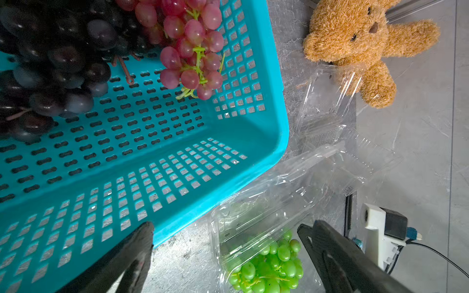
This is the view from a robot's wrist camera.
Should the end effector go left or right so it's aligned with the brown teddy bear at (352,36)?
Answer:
The brown teddy bear at (352,36)? right.
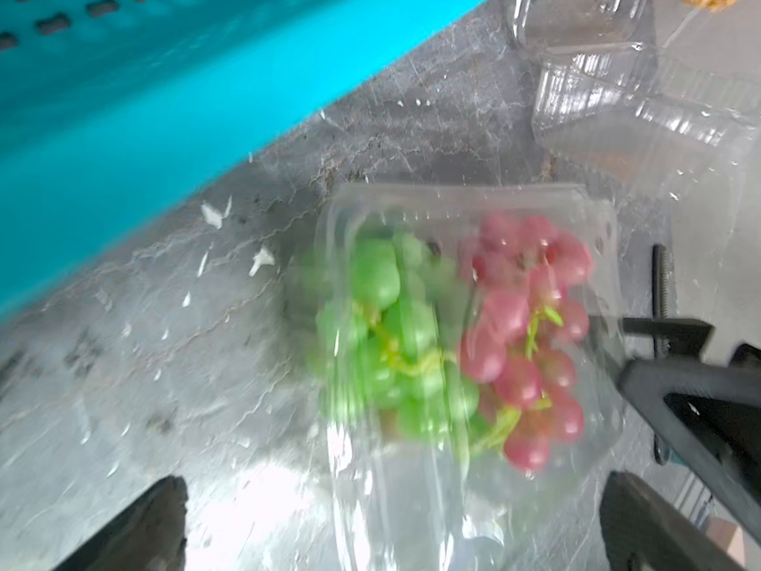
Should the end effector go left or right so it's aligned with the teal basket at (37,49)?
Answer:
The teal basket at (37,49)? left.
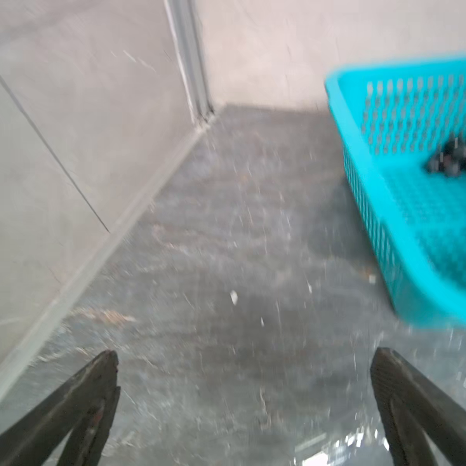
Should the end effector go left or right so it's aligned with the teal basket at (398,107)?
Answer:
The teal basket at (398,107)? right.
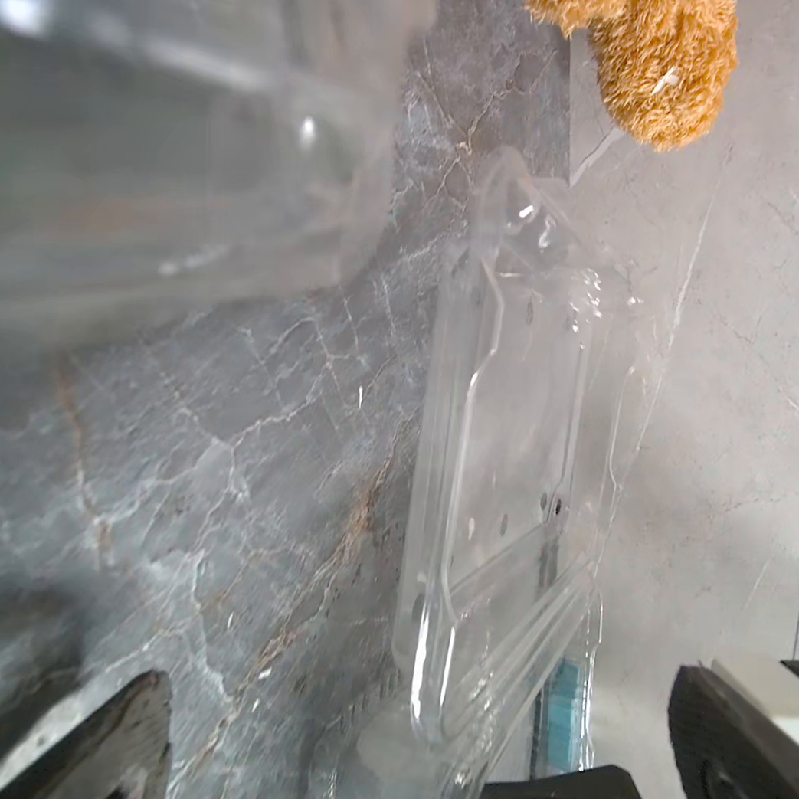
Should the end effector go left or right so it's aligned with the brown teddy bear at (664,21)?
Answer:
The brown teddy bear at (664,21)? right.
